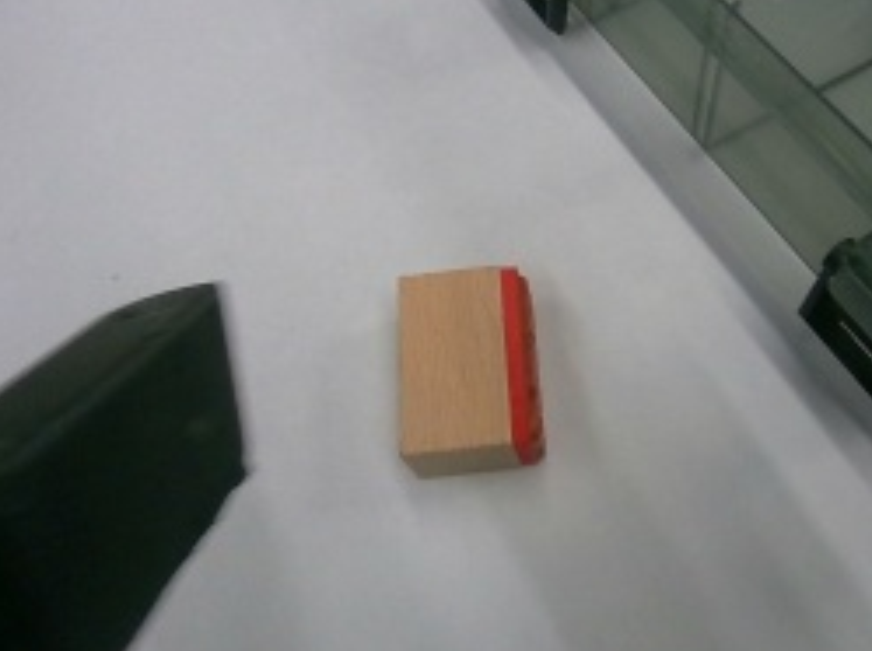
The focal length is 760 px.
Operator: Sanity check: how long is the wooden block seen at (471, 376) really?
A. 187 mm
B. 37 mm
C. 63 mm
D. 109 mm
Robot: B
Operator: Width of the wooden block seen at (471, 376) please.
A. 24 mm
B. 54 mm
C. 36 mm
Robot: A
